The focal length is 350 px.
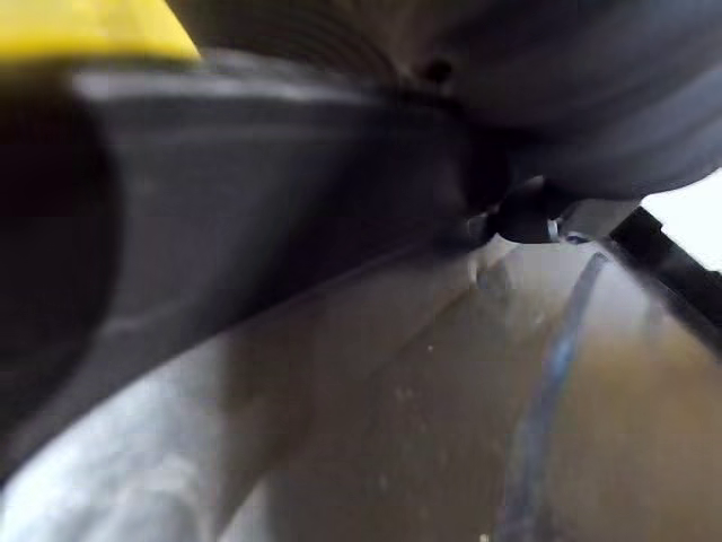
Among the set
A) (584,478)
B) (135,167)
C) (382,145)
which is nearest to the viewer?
(135,167)

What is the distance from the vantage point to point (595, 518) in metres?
0.094

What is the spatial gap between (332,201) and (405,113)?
21mm

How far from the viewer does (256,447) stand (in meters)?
0.064

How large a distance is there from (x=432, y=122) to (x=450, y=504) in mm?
82

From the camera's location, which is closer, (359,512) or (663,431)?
(359,512)

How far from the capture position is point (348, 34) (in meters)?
0.071

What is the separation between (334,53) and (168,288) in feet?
0.189

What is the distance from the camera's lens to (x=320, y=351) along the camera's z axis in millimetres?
76

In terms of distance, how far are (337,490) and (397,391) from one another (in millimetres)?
27

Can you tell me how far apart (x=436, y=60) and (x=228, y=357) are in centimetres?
6.7

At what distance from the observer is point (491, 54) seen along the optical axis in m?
0.063

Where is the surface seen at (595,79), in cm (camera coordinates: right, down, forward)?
(3.9, -3.7, 6.1)

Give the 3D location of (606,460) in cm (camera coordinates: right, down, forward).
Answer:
(7.3, 5.2, 10.9)

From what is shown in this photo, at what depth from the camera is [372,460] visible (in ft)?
0.251

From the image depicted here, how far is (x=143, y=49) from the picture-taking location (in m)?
0.116

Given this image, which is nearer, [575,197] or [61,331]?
[61,331]

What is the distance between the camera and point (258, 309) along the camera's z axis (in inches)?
2.52

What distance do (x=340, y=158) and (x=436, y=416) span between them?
2.61 inches

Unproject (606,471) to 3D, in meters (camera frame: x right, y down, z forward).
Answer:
(0.072, 0.054, 0.107)

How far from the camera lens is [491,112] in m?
0.074

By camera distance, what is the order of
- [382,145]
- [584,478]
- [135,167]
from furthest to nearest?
1. [584,478]
2. [382,145]
3. [135,167]

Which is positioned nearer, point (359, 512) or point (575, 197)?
point (359, 512)
